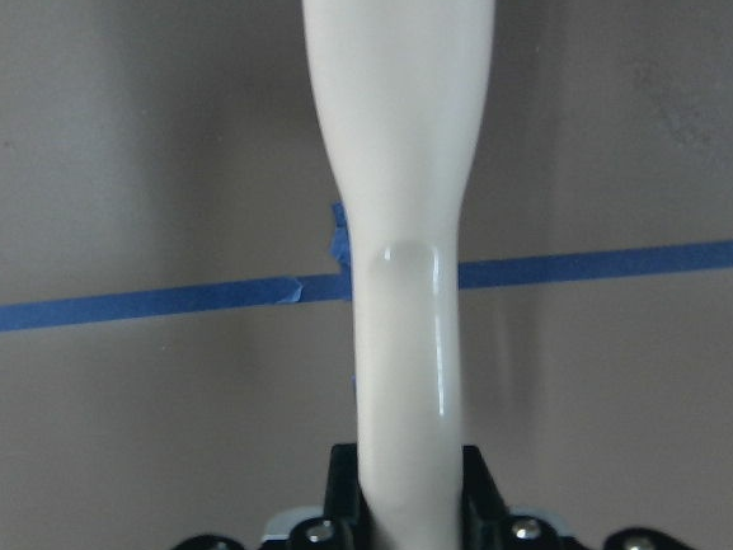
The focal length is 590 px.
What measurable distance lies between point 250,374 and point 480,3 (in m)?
0.15

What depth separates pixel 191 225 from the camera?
0.20 m

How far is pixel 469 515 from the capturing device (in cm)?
12.9

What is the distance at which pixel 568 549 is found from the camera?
0.11m

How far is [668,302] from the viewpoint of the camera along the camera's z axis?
205 mm

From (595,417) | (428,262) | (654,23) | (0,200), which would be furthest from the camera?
(595,417)

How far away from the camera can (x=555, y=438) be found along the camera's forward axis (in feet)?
0.74

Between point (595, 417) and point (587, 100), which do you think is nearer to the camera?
point (587, 100)

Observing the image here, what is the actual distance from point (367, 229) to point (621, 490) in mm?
172

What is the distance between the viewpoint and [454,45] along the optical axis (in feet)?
0.39

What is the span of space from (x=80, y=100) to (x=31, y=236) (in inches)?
2.00

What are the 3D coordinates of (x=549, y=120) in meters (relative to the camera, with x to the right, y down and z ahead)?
(0.057, -0.048, 0.184)

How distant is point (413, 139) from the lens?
0.12 metres

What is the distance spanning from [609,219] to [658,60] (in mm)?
50

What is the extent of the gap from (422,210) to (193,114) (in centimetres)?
9.6

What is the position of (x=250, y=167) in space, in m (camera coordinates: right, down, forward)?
(-0.037, -0.035, 0.190)

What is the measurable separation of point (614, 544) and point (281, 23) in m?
0.16

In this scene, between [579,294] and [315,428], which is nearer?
[579,294]

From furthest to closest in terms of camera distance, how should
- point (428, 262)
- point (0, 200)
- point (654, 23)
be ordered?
point (0, 200), point (654, 23), point (428, 262)

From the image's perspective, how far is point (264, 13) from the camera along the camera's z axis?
17.4 cm

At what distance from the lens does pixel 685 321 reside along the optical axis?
8.15 inches

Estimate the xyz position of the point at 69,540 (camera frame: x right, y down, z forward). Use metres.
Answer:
(-0.125, 0.112, 0.246)
